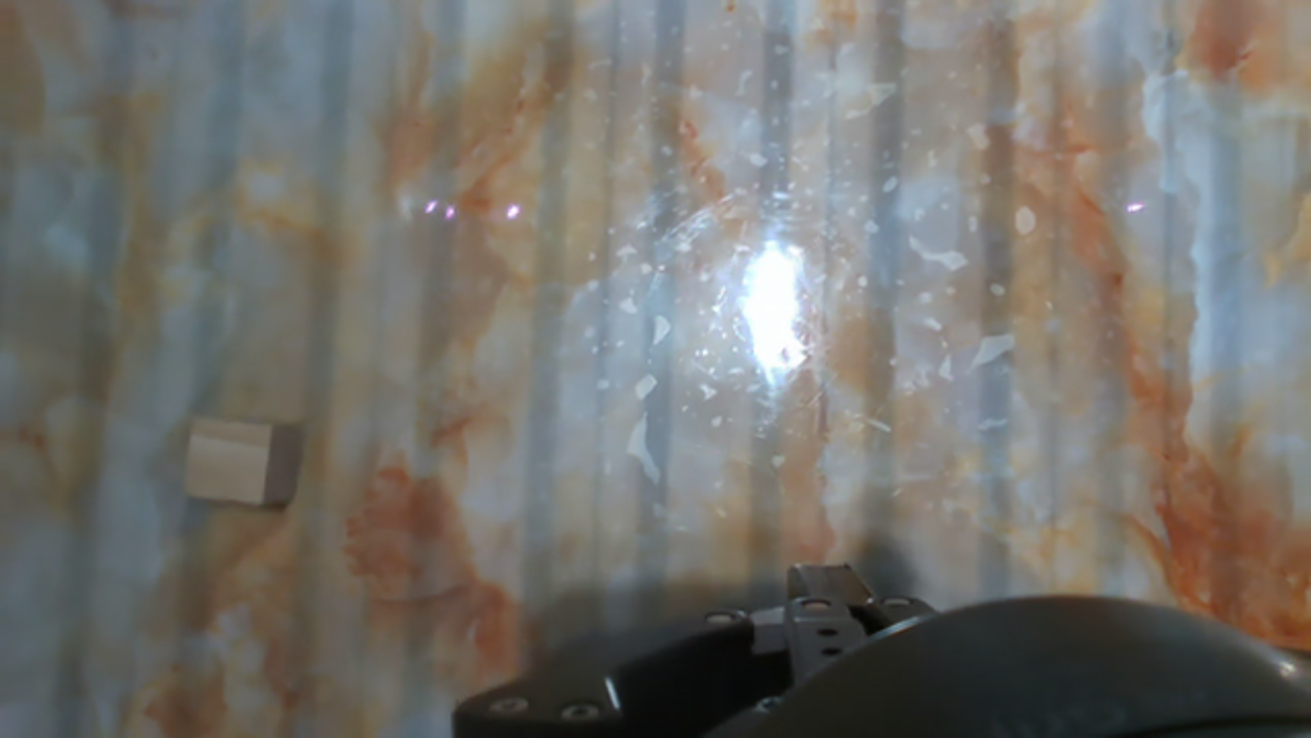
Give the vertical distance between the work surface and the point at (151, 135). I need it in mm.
0 millimeters
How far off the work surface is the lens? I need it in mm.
371 millimeters
